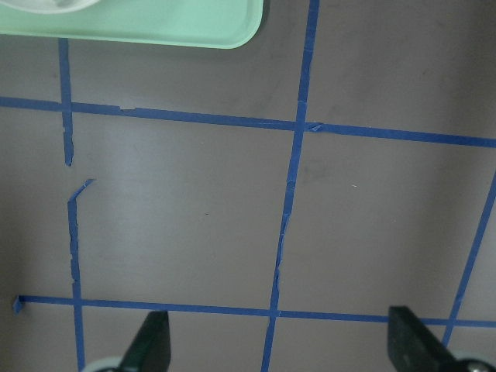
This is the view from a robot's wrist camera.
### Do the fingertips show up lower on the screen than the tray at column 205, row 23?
yes

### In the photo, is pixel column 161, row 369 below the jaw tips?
yes

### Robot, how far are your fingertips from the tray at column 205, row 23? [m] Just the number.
0.292

